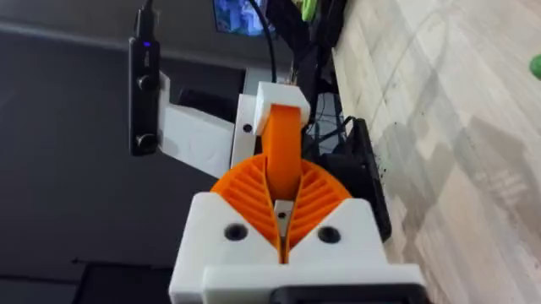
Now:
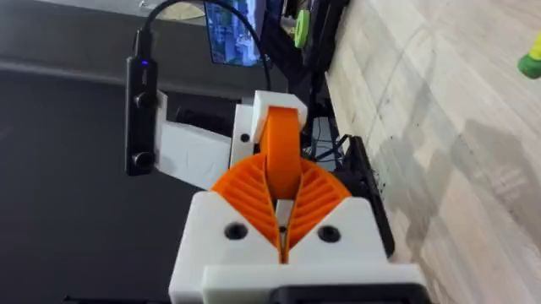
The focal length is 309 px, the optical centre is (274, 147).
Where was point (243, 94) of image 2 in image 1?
[246, 63]
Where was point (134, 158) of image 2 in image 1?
[138, 139]
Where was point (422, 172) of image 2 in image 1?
[423, 163]
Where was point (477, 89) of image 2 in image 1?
[485, 82]
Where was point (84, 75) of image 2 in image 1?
[86, 40]
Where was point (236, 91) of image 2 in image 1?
[239, 61]
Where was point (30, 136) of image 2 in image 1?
[34, 101]
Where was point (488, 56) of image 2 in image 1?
[500, 49]
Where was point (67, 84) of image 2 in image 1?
[69, 49]
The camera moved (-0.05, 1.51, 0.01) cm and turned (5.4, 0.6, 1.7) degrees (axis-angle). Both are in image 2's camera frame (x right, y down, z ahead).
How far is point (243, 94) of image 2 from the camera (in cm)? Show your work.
In image 1: (246, 63)
Lens distortion: small
Without the rotation = (246, 63) rotated by (-5.4, -0.6, -1.7) degrees = (241, 94)
Shift in x = 241 − 243 = -2 px, too small to triangulate
Depth ≈ 343.8 cm
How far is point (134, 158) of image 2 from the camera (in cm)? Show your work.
In image 1: (138, 139)
Lens distortion: small
Without the rotation = (138, 139) rotated by (-5.4, -0.6, -1.7) degrees = (134, 172)
Shift in y = 172 − 158 = 14 px
Pixels from centre = 172 − 147 = 25 px
Depth = (focal length × move down − pixels from centre × move ahead) / shift = (309 × 1.51 − 25 × 0.01) / 14 = (466.59 − 0.25) / 14 = 466.34 / 14 = 33.3 cm
